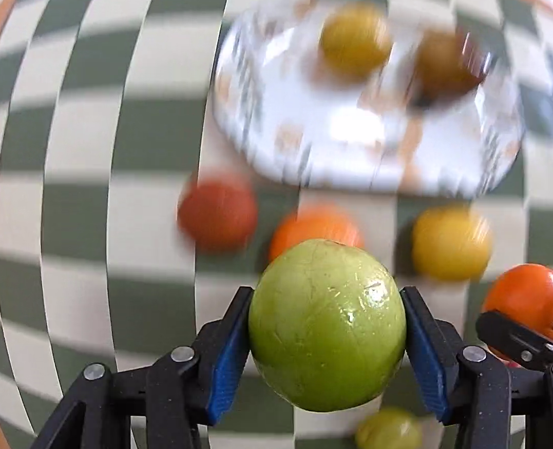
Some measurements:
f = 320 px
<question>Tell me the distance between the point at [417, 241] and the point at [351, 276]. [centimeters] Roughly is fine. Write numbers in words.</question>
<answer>Sixteen centimetres.</answer>
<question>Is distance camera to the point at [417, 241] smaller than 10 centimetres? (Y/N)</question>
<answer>N.</answer>
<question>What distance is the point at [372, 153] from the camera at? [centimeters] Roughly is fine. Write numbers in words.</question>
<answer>Twenty-four centimetres.</answer>
